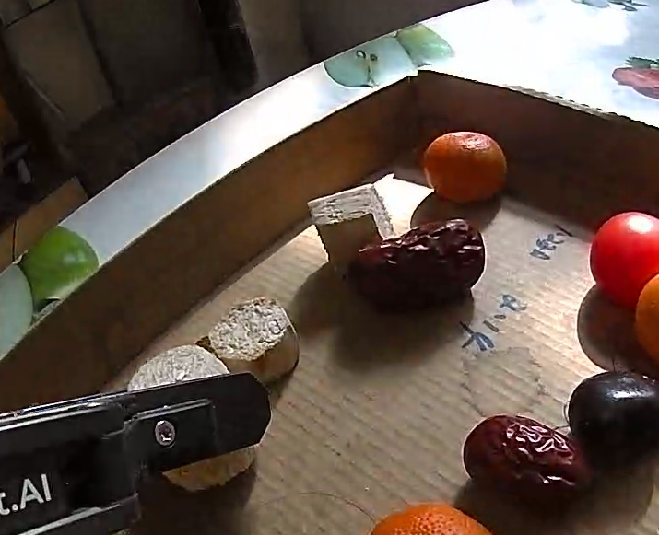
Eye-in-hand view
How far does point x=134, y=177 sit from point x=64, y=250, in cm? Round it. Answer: Close to 5 centimetres.
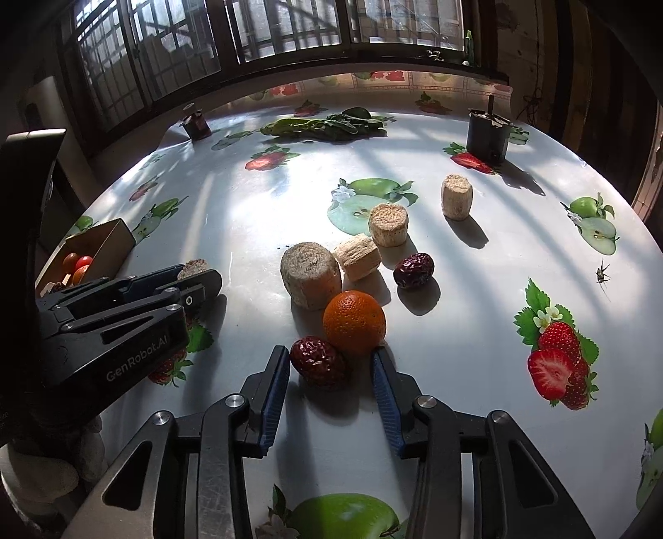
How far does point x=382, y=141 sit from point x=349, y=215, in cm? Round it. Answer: Close to 18 centimetres.
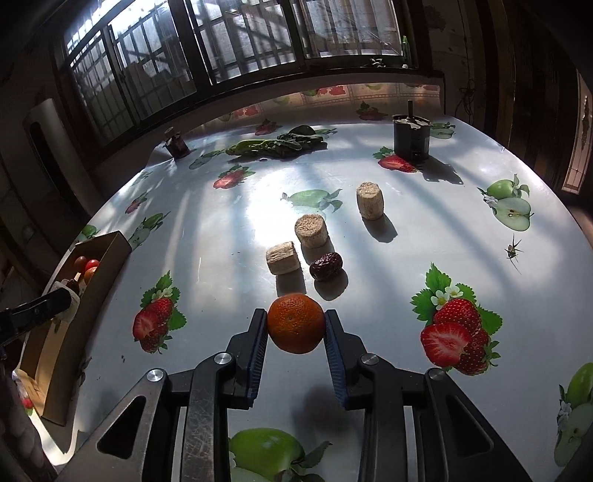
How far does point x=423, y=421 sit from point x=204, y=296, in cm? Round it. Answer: Close to 19 centimetres.
